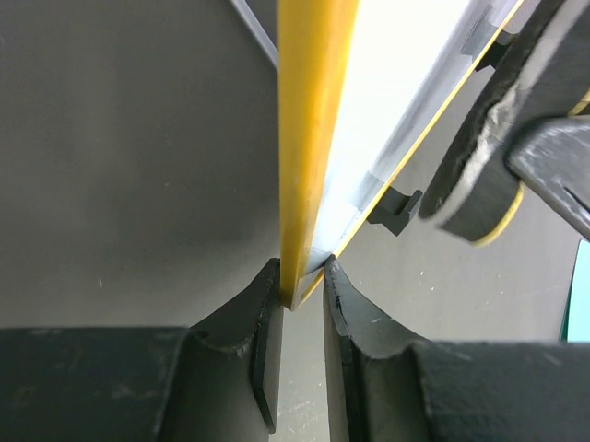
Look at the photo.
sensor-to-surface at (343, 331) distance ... 0.077 meters
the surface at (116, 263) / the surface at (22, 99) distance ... 0.056 meters
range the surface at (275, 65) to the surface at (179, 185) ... 0.066 meters
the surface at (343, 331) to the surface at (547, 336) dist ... 0.495 meters
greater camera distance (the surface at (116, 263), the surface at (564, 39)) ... the surface at (116, 263)
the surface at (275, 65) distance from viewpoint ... 0.152 meters
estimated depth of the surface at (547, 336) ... 0.450 meters
